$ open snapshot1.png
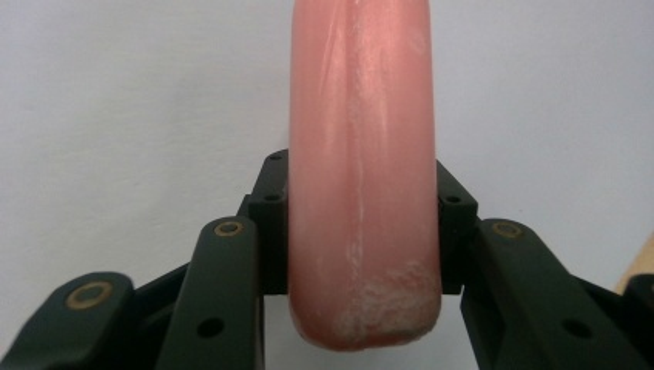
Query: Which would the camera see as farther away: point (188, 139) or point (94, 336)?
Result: point (188, 139)
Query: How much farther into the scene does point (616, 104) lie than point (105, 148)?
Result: 2.9 centimeters
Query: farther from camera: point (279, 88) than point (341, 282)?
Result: yes
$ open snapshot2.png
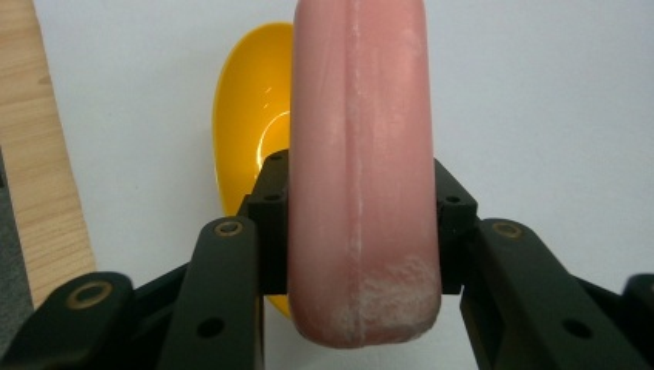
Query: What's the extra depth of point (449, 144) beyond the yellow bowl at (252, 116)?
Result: 4.8 centimeters
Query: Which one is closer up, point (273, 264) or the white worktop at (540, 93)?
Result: point (273, 264)
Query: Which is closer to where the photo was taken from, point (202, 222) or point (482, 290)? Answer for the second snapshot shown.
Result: point (482, 290)
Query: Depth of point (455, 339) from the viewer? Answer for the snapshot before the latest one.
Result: 12.6 centimeters
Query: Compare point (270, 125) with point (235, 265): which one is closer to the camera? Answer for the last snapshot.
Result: point (235, 265)
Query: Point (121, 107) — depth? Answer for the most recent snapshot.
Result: 17.5 centimeters
